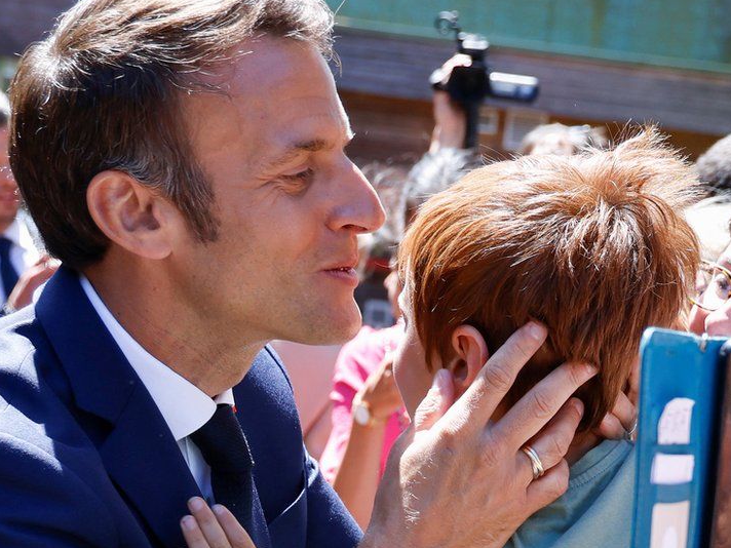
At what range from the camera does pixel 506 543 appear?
5.45ft

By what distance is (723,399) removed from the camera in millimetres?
1060

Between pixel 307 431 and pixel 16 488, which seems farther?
pixel 307 431

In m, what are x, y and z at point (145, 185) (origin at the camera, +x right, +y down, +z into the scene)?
(-0.37, -0.15, 1.78)

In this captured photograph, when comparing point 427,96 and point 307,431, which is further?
point 427,96

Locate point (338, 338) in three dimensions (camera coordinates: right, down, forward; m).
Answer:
(-0.05, 0.11, 1.82)

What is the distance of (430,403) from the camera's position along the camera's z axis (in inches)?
65.0

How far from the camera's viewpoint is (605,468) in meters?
1.60

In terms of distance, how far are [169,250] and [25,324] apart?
10.5 inches

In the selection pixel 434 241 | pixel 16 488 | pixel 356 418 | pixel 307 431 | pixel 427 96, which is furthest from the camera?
pixel 427 96

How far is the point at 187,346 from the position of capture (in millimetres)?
1806

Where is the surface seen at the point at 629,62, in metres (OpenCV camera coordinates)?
(3.00, -2.40, 12.04)

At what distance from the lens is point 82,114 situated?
1757 millimetres

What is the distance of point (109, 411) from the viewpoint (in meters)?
1.58

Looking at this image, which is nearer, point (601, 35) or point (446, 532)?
point (446, 532)

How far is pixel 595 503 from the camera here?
1.55 metres

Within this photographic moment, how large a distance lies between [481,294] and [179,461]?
0.52m

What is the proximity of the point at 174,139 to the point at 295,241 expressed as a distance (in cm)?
27

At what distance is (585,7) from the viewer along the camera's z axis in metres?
12.1

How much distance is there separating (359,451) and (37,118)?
1356mm

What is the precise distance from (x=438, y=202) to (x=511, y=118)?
10.5m

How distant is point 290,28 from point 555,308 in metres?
0.71

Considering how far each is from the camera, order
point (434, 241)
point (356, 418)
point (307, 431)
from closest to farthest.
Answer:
point (434, 241), point (356, 418), point (307, 431)
